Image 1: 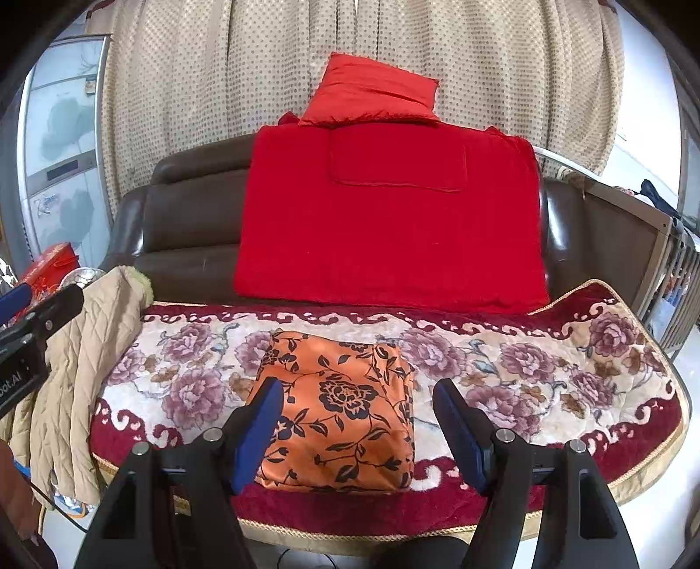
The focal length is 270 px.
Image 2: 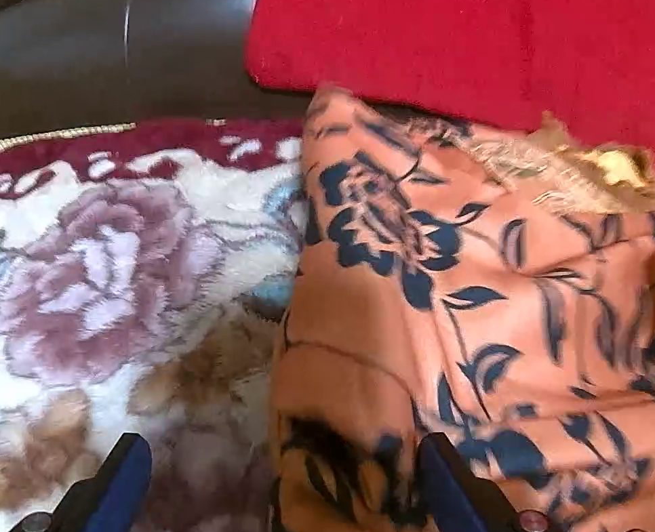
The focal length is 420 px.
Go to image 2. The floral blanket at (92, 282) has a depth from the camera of 18.6 centimeters.
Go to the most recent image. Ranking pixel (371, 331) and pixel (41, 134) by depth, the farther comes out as pixel (41, 134).
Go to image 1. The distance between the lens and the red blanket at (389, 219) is 64.8 centimeters.
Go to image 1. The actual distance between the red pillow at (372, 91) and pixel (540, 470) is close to 91.9 centimeters.
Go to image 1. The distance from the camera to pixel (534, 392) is 39.2 centimeters.
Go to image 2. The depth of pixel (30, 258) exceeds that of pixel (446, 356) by 6.5 centimeters.
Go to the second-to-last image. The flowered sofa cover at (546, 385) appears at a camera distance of 40.1 centimeters.
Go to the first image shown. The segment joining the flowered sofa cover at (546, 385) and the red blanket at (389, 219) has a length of 52.4 centimeters.
